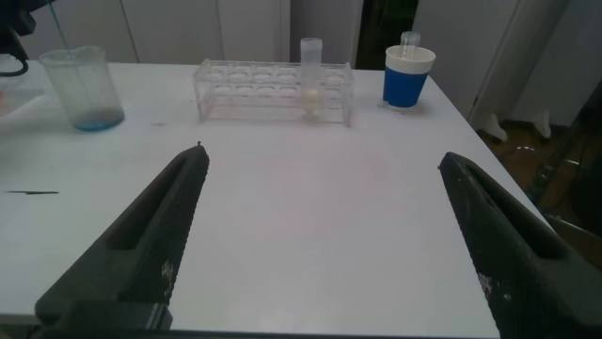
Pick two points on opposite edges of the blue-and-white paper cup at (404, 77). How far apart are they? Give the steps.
Actual size: about 6.4 cm
Edge pixels: (385, 76), (425, 79)
Size in pixels = sqrt((425 - 385)^2 + (79 - 76)^2) = 40 px
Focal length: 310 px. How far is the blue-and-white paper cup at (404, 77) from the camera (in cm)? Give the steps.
Distance = focal length * actual size / size in pixels = 310 * 6.4 / 40 = 49.6 cm
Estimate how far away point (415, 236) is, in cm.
31.7
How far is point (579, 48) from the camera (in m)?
1.553
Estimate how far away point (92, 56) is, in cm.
41.7
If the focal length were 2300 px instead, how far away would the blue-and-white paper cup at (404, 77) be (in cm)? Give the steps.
Distance = focal length * actual size / size in pixels = 2300 * 6.4 / 40 = 368.0 cm
